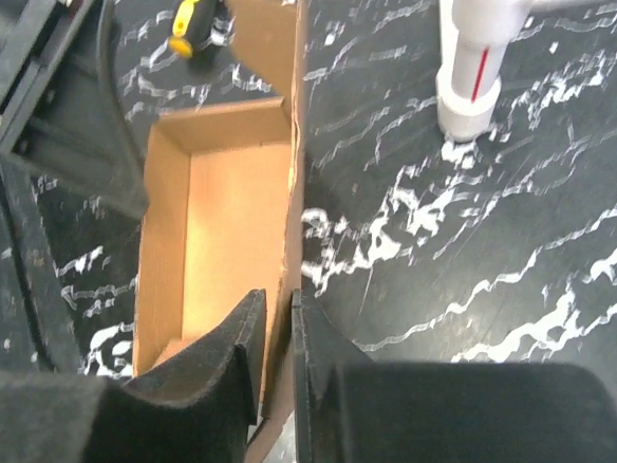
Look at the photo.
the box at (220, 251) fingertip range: 19.3 cm
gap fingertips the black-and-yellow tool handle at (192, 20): 30.2 cm
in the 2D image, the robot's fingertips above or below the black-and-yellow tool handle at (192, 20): below
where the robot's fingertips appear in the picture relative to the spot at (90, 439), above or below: above
